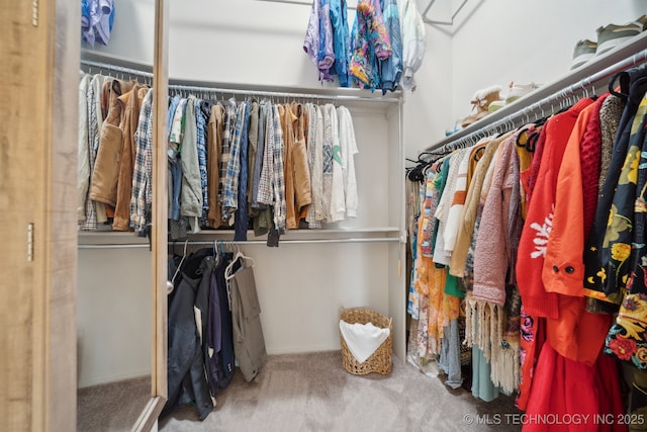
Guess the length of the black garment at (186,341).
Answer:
I'd guess 87 centimetres.
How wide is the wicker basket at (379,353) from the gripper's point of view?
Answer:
The wicker basket at (379,353): about 31 centimetres.
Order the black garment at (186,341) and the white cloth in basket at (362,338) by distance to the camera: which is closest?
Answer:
Closer: the black garment
